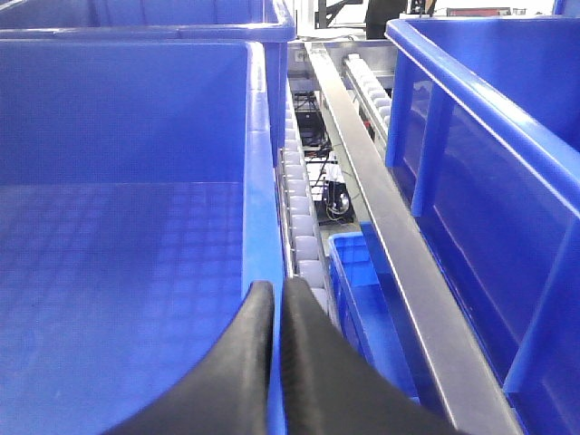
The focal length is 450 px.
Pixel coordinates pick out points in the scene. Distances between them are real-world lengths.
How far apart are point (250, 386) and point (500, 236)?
0.288 meters

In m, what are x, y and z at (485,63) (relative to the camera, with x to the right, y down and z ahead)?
(0.223, -0.146, 0.490)

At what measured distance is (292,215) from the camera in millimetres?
488

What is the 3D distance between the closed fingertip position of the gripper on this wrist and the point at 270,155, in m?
0.150

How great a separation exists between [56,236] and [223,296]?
0.187 m

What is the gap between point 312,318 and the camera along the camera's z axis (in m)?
0.094

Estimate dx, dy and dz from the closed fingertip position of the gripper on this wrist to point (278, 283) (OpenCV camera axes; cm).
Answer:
(-0.1, 0.2, 4.7)

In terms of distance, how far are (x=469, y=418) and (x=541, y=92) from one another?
0.413 metres

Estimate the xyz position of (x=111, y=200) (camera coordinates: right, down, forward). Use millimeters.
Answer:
(-180, 2, 483)

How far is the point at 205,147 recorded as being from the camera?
487mm

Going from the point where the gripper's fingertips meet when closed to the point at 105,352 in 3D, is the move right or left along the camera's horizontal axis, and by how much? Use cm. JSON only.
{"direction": "left", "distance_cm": 12.4}

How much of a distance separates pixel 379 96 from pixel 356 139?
0.310m

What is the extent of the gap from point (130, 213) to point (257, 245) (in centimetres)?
31.6

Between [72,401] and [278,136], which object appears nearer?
[72,401]

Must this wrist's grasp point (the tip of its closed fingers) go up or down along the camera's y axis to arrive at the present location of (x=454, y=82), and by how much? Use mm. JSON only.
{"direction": "up", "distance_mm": 113}

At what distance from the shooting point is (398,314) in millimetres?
321

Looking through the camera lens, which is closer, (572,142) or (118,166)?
(118,166)

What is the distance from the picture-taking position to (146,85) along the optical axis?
44.2 cm

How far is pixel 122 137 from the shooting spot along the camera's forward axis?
1.554 feet

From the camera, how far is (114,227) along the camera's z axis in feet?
1.471

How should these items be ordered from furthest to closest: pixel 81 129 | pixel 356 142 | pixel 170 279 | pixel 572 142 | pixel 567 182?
pixel 572 142, pixel 356 142, pixel 81 129, pixel 170 279, pixel 567 182

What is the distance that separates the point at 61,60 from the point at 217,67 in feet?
0.476

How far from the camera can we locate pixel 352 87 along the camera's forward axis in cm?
89.8

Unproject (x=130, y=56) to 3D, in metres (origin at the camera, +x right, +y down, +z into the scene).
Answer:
(-0.142, -0.134, 0.426)

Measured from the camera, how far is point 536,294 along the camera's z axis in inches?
10.65

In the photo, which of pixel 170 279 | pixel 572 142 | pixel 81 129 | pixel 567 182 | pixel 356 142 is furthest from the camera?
pixel 572 142

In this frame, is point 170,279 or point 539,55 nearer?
point 170,279
